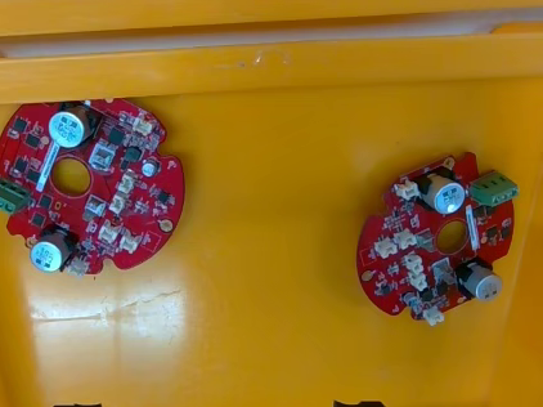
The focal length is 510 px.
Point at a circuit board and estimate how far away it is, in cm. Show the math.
Pixel: (413, 228)
Endpoints: (376, 306), (472, 191)
Size in the image = sqrt((472 - 376)^2 + (306 - 191)^2) = 150 px
Physical size ≈ 7.7 cm
Depth = focal length * physical size / size in the image = 510 * 7.7 / 150 = 26.2 cm
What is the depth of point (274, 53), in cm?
16.4
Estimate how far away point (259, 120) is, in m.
0.24
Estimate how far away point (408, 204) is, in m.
0.25
